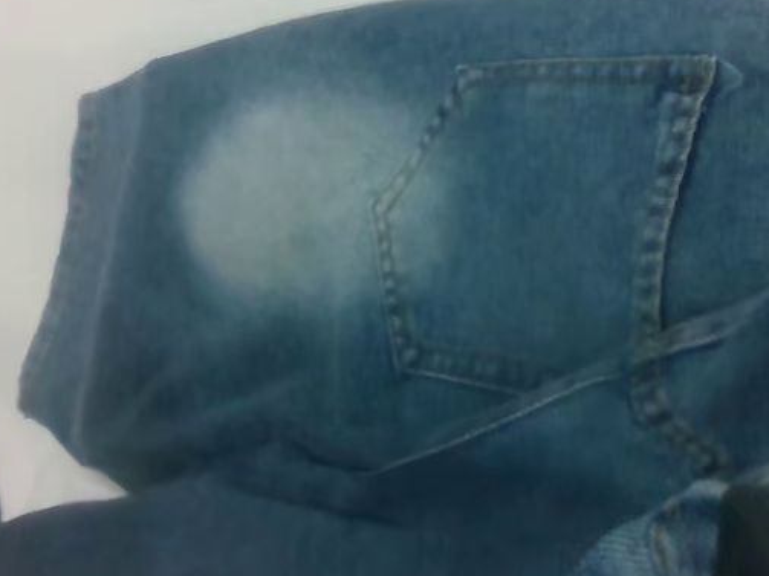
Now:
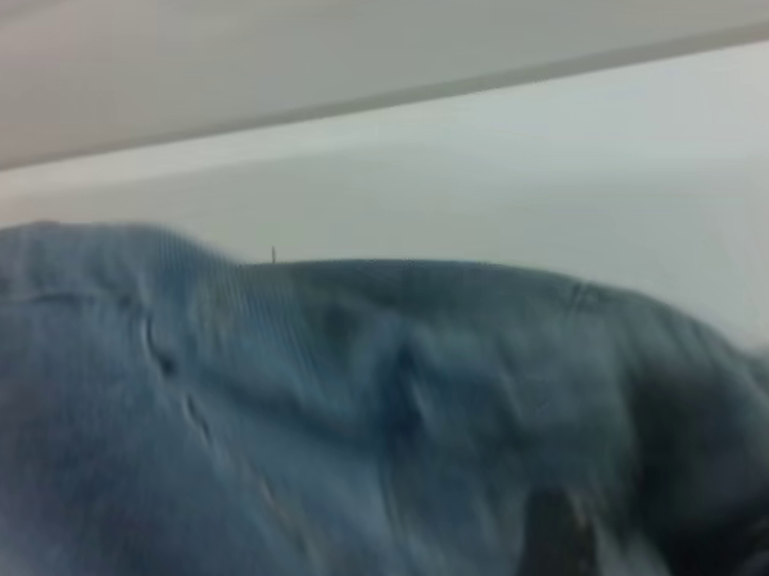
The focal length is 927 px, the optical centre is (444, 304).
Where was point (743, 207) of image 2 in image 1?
out of view
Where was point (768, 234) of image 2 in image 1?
out of view
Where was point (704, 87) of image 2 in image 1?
out of view
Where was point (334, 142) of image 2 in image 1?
out of view
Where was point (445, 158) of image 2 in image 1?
out of view
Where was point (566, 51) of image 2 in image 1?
out of view
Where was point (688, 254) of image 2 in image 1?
out of view
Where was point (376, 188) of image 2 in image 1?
out of view
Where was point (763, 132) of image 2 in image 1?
out of view
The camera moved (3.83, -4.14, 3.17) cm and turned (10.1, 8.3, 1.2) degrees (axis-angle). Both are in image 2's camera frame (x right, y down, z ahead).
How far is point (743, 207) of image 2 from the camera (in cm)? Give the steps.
Match in image 1: out of view, so can't triangulate
Depth: about 28.6 cm
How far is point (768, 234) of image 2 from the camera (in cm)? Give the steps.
Match in image 1: out of view, so can't triangulate
Depth: about 27.9 cm
